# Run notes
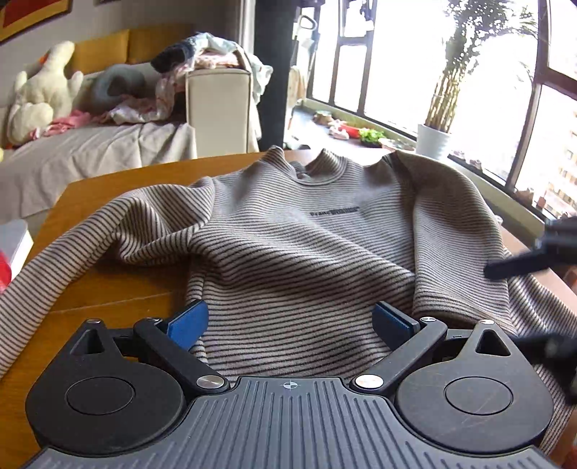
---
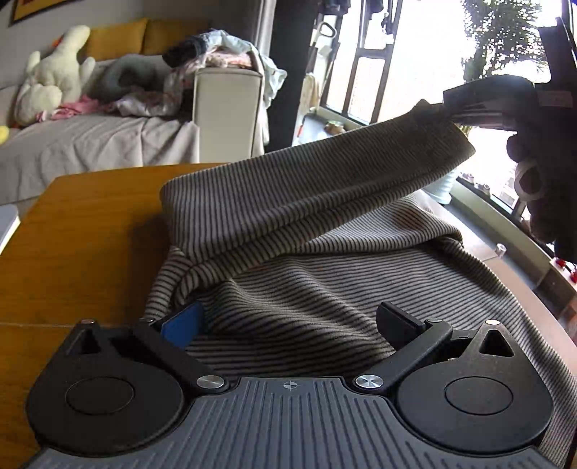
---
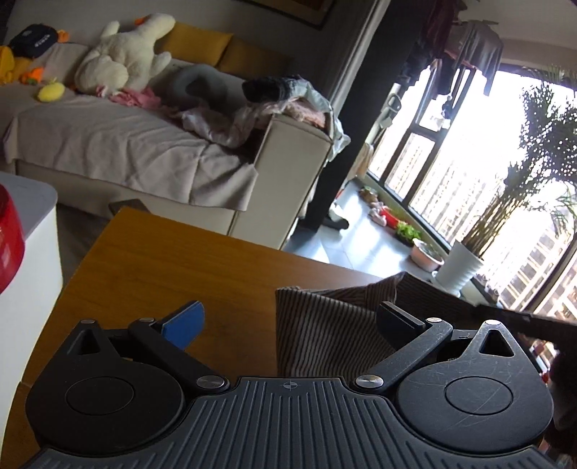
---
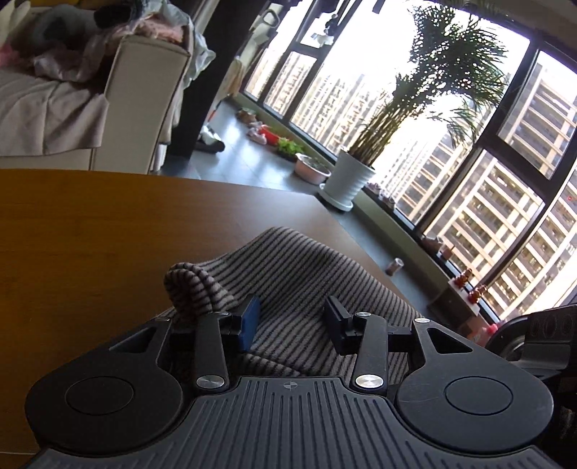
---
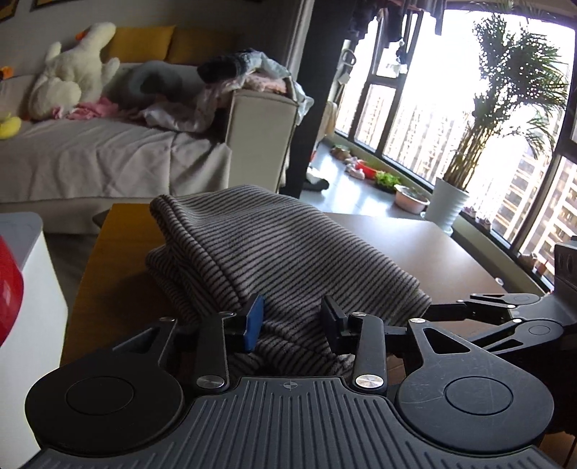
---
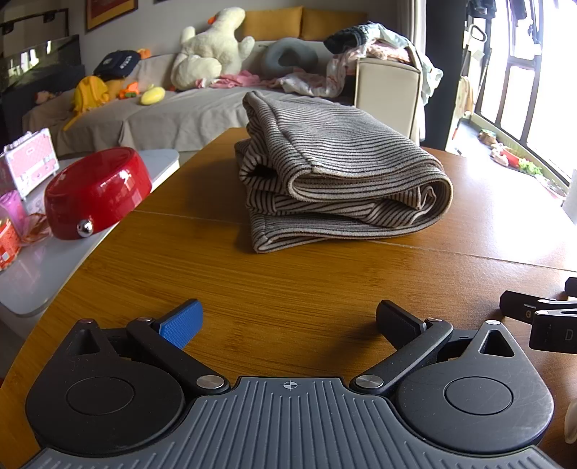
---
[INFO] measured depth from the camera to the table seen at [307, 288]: 0.166 m.
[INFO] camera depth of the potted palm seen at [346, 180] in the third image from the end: 1.884 m.
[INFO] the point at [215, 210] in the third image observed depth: 0.942 m.
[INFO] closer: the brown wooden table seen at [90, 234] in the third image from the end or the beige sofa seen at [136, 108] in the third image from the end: The brown wooden table.
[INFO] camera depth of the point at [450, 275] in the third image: 1.715 m.
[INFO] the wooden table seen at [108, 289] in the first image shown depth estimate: 0.166 m.
